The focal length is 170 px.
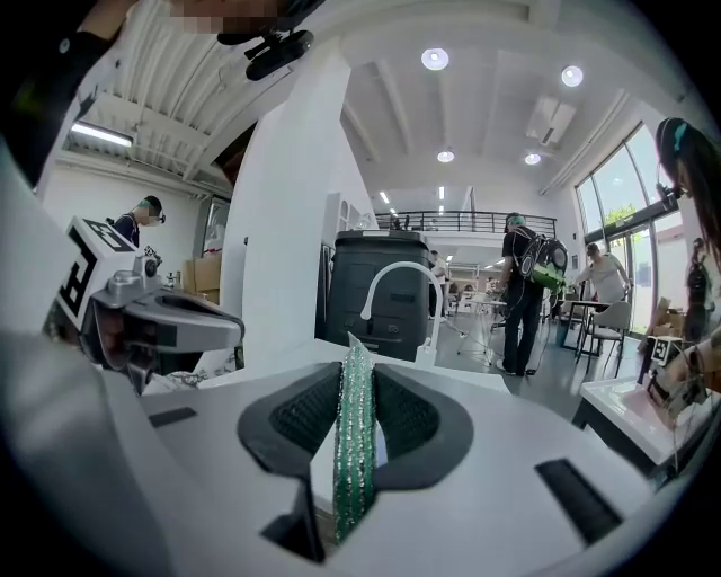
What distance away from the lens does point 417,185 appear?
205.67 inches

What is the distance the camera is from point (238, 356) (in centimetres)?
68.0

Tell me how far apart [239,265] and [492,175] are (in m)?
7.005

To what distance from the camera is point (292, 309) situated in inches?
25.56

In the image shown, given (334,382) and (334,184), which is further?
(334,184)

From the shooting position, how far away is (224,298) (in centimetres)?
85.8

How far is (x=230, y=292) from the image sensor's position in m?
0.877

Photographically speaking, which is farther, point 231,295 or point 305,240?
point 231,295

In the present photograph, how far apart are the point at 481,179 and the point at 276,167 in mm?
6573

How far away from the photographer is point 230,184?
2.190 metres

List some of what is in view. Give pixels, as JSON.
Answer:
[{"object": "scrubber", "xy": [356, 441]}]

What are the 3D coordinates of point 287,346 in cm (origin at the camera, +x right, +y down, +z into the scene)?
(-29.9, 26.3, 63.4)

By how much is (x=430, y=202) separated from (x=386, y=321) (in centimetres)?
608.5

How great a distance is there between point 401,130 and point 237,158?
4.388 m

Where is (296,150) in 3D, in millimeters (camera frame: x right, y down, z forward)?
(-280, -571, 600)

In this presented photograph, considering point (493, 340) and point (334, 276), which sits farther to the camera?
point (493, 340)

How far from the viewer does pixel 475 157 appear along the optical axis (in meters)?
4.084

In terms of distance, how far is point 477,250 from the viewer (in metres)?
5.098
